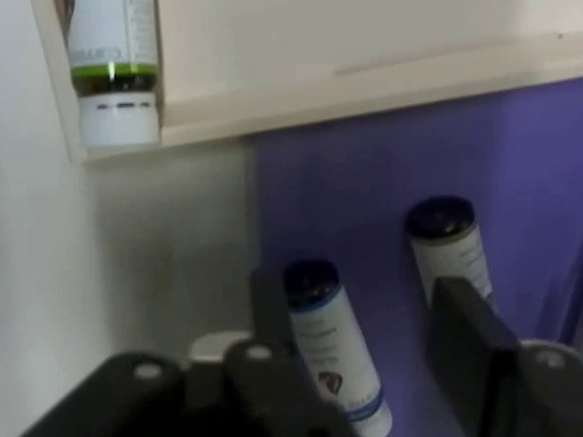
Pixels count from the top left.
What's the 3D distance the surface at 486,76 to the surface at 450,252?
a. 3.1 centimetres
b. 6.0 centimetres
b

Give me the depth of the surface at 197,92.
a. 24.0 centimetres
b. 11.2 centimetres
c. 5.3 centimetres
a

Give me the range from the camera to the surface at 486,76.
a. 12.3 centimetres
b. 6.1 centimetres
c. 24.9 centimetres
c

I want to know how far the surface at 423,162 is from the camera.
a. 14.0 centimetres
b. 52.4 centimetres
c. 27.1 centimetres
c

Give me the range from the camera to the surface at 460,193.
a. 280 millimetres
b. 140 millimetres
a

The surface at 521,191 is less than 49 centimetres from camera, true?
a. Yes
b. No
a

